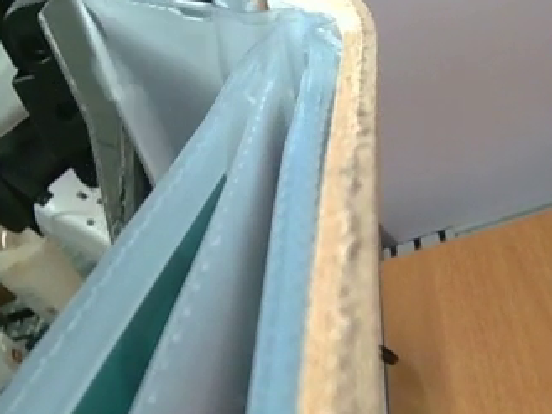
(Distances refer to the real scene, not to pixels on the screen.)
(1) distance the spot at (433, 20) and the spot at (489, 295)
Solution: 274 mm
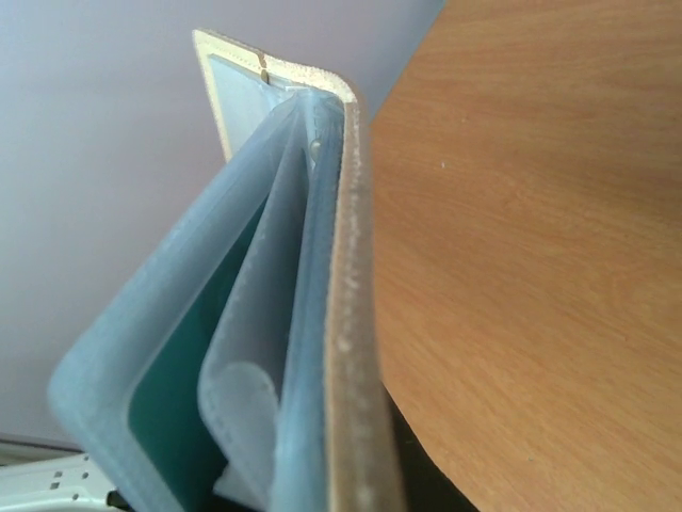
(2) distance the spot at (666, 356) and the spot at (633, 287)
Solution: 51 mm
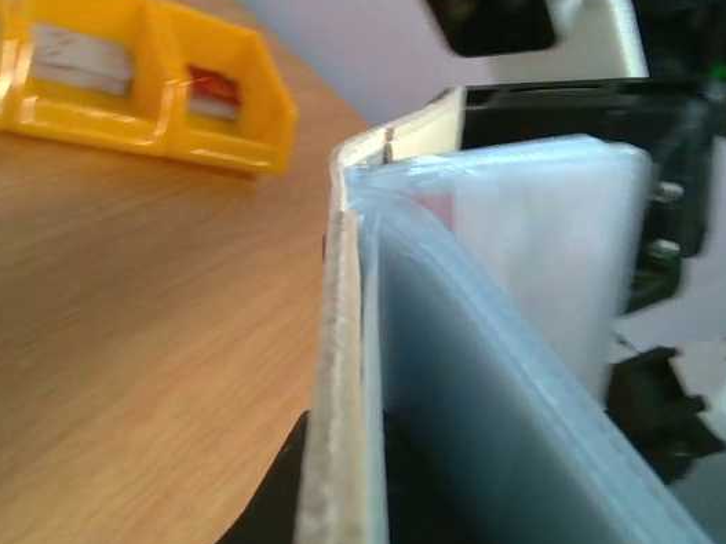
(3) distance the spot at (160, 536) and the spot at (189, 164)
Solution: 332 mm
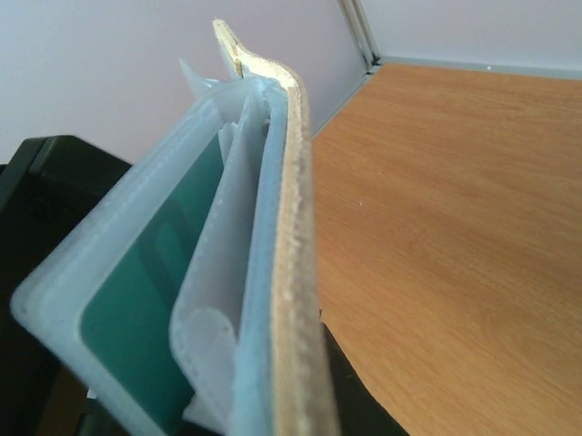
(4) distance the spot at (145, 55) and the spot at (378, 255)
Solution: 459 mm
